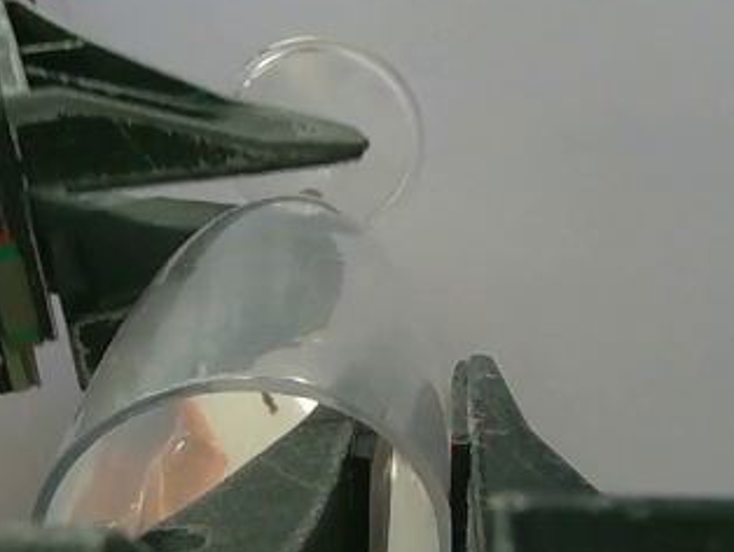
Question: I'm wondering how far the point at <529, 293> is from the point at <611, 298>. [millimeters] Just the number.
Answer: 62

Question: what depth is the point at <611, 298> at
[millimeters] Just the number.
Answer: 631

Question: please estimate depth for the point at <683, 43>
[millimeters] Just the number.
Answer: 539

